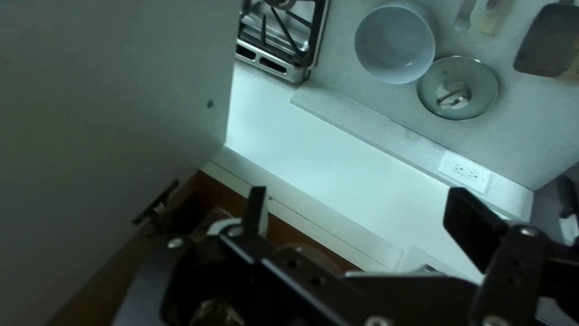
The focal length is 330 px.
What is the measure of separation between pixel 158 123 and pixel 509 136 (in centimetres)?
79.0

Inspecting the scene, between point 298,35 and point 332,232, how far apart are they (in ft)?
2.04

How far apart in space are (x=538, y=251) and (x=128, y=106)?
0.24 metres

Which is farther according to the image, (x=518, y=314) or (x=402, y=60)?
(x=402, y=60)

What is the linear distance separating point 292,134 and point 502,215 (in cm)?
55.6

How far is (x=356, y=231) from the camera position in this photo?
420 millimetres

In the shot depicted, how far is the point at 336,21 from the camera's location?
798mm

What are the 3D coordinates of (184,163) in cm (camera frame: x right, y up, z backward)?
(-12.2, 0.1, -37.6)

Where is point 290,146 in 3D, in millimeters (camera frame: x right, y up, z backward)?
(-4, 46, -857)

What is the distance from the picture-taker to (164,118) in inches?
11.08

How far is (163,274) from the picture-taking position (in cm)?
9.4

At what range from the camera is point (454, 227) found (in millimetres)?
151

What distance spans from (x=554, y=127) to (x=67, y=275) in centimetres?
87.9

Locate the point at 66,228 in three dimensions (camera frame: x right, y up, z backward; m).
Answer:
(-0.173, -0.050, -0.254)

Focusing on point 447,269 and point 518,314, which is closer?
point 518,314

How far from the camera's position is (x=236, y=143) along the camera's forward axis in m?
0.84

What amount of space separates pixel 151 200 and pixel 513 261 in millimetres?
335

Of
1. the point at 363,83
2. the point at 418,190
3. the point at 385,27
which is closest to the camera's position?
the point at 385,27

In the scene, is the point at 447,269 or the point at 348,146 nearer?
the point at 447,269

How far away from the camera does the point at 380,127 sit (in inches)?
35.54

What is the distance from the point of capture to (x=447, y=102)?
0.76 meters

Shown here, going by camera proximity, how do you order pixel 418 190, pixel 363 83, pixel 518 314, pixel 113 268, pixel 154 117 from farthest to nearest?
pixel 363 83
pixel 418 190
pixel 113 268
pixel 154 117
pixel 518 314

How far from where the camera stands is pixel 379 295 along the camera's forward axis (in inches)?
3.48
